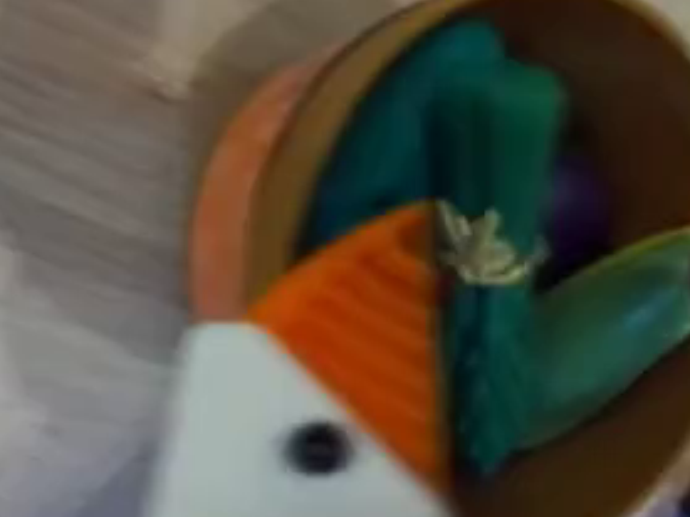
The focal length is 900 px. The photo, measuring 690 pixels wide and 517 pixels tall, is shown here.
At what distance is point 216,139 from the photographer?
274 mm

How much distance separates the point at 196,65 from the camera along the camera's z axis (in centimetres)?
27.0

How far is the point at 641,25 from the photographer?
0.804 ft

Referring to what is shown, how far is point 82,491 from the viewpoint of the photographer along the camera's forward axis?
0.844 feet

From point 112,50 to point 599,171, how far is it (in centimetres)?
15.2

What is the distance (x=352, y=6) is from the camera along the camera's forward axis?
0.298m

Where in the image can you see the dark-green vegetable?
[493,330]

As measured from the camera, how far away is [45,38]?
0.810 feet

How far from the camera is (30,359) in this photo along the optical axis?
248mm

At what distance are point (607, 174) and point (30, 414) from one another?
185mm

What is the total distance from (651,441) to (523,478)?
0.039 metres

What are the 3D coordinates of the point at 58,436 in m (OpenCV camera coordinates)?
(-0.081, 0.050, 0.253)

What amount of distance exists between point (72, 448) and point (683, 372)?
179 mm

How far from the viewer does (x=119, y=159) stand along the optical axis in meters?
0.259

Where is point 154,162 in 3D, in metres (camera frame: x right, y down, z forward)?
(-0.056, -0.028, 0.265)
